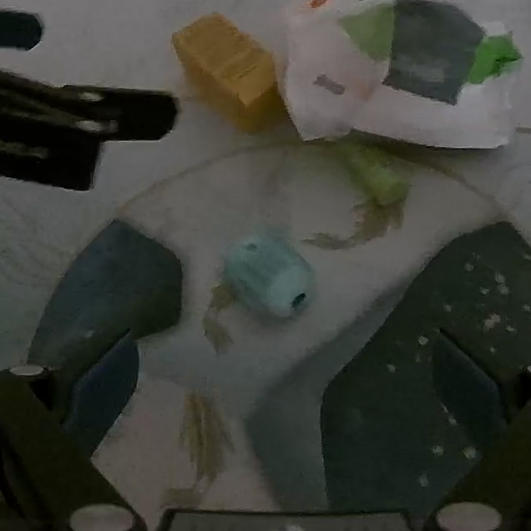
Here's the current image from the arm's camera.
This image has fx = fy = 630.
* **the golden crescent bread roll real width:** no golden crescent bread roll visible
* **the pale blue roll depth value:** 26 cm
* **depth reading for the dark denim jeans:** not found
